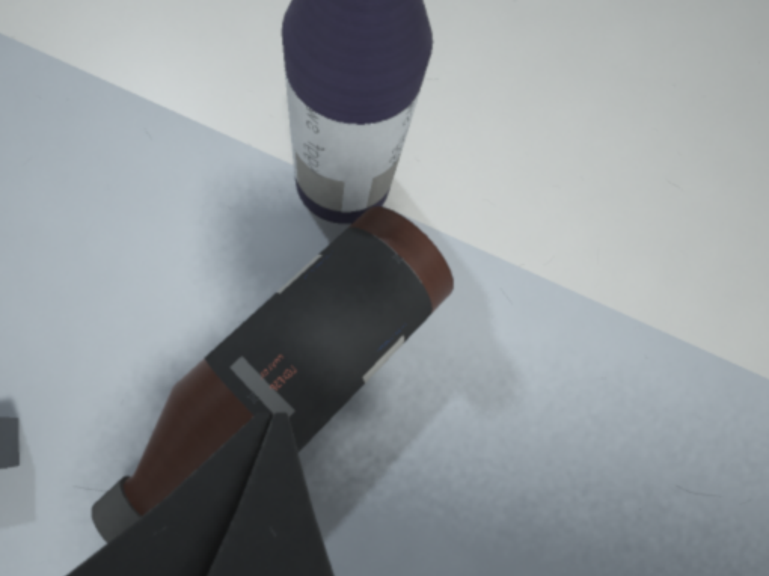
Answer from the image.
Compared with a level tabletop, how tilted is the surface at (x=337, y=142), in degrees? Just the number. 90
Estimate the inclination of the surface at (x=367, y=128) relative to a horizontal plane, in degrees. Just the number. 90
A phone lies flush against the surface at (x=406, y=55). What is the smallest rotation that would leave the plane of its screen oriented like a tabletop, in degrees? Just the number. 64
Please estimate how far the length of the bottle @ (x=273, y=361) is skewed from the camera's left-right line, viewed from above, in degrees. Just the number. 47
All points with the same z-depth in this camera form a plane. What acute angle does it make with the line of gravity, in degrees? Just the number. 71
